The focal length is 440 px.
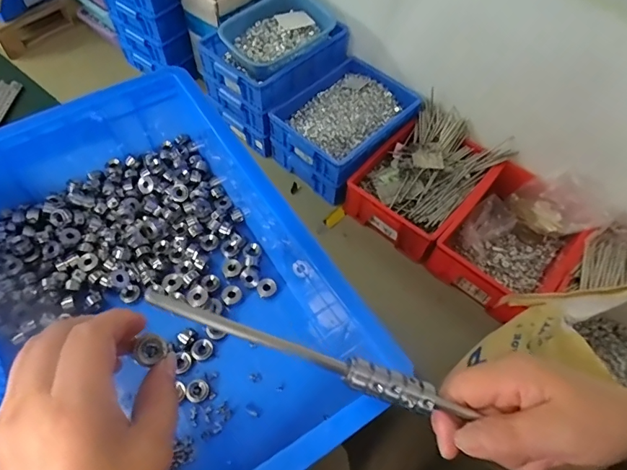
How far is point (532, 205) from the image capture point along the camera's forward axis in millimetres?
1385

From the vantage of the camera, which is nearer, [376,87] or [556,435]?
[556,435]

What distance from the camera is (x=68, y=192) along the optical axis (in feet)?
1.58

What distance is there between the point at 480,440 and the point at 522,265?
120.5cm

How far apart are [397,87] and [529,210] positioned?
61.0cm

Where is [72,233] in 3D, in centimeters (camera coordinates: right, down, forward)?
(-25.4, -0.2, 45.4)

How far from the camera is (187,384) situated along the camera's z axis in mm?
393

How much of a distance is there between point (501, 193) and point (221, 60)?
3.310ft

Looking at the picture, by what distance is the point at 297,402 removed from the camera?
39.0 cm

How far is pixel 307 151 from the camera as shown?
1383 mm

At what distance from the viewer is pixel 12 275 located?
1.406 ft

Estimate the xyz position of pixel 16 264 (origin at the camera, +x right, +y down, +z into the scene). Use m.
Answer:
(-0.301, 0.029, 0.432)

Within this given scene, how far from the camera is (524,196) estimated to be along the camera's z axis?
4.721ft

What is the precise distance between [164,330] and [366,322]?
0.21 m

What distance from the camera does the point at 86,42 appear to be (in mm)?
1837

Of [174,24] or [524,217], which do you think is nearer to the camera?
[524,217]

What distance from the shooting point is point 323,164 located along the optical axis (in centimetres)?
136.5

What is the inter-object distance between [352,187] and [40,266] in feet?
3.35

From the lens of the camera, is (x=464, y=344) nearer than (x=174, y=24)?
Yes

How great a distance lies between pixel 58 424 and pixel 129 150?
1.275 feet

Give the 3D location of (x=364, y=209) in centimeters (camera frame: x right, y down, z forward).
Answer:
(15.6, -8.0, 138.7)

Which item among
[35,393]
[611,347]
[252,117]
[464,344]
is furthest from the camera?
[252,117]

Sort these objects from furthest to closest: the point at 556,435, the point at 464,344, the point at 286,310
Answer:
the point at 464,344, the point at 286,310, the point at 556,435
